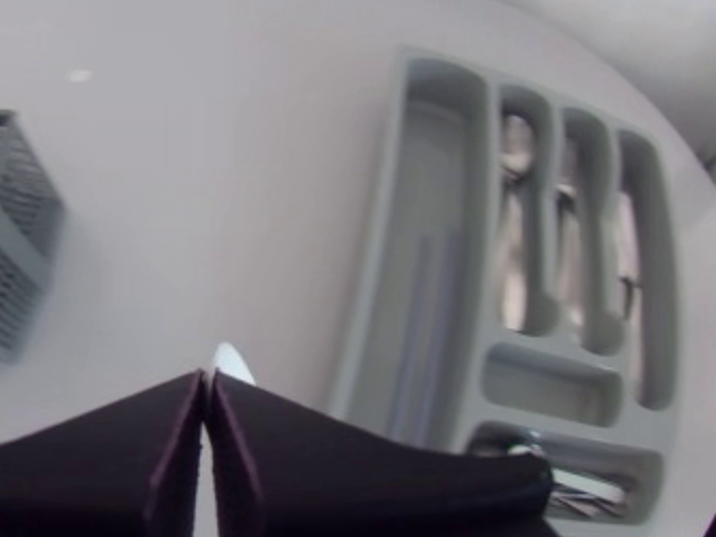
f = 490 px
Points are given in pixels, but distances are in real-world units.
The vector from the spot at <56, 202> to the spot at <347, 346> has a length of 24.9 cm.
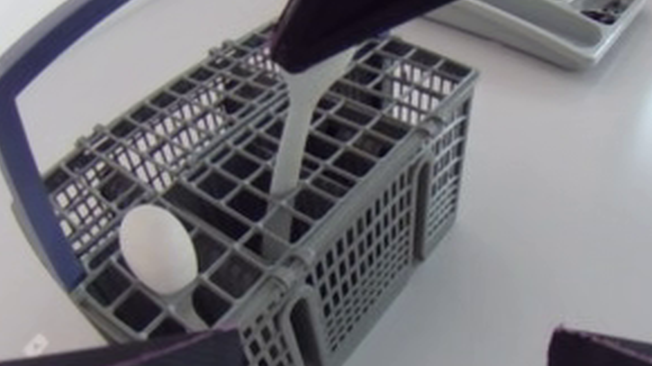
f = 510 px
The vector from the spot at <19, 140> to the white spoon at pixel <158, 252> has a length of 5.9 cm.
